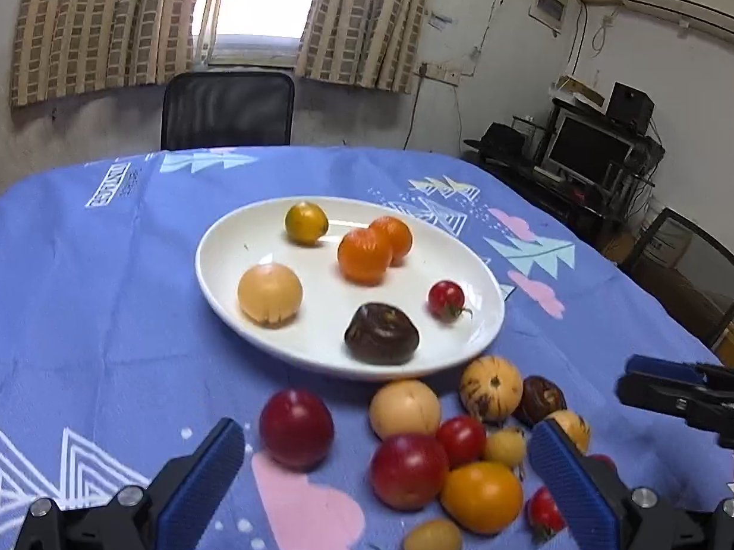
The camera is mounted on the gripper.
Swiping on a touchscreen showing this image from the monitor @ (x=582, y=150) straight over to the yellow fruit @ (x=305, y=223), would the swipe go left or right?
left
In a copy of this image mirrored top-to-bottom, is the monitor @ (x=582, y=150) to the right or left of the yellow fruit @ (x=305, y=223)?
right
For which would a laser rangefinder at the camera measure a shorter light flight time: the yellow fruit @ (x=305, y=223) or the orange fruit @ (x=480, y=496)?
the orange fruit
After applying np.flipud to the image, which would appear lower, the monitor @ (x=582, y=150) or the orange fruit @ (x=480, y=496)?
the monitor
At a constant speed, which of the orange fruit @ (x=480, y=496) or the yellow fruit @ (x=305, y=223) would the camera reach later if heading straight for it?
the yellow fruit
